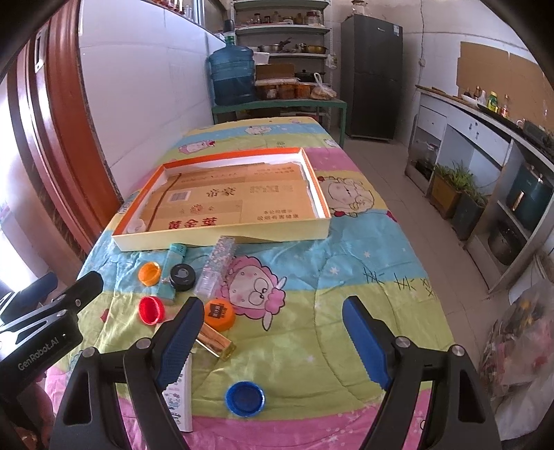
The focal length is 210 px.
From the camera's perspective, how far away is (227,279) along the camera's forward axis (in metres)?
0.224

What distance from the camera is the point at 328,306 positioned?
0.645ft

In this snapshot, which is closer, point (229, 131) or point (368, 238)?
point (368, 238)

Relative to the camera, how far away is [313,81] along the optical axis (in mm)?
1776

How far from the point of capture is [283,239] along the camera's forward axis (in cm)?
25.6

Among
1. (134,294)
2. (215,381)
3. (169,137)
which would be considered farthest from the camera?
(169,137)

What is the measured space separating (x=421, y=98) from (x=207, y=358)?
68.42 inches

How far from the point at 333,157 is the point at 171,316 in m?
0.434

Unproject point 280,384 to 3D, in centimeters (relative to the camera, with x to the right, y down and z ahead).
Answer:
(0.4, 11.7, 14.6)

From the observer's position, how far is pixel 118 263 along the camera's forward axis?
245mm

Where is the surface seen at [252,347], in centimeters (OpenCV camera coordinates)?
(-2.0, 9.4, 17.1)

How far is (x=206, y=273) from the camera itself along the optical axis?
0.209 meters

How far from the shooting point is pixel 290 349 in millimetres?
168

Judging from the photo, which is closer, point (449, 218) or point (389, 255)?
point (389, 255)

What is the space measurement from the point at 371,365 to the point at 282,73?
1467 mm

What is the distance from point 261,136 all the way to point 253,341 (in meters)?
0.551

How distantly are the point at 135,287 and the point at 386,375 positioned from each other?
265 millimetres

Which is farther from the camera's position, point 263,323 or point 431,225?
point 431,225

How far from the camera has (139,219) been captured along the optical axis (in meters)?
0.286

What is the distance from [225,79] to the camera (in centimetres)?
97.0

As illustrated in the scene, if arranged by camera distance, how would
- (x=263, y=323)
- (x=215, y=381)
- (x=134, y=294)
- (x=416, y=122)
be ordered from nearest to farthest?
(x=215, y=381)
(x=263, y=323)
(x=134, y=294)
(x=416, y=122)

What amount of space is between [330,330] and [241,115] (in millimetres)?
2077

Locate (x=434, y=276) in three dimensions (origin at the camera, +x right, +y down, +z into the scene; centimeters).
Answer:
(74.3, 16.1, 78.3)
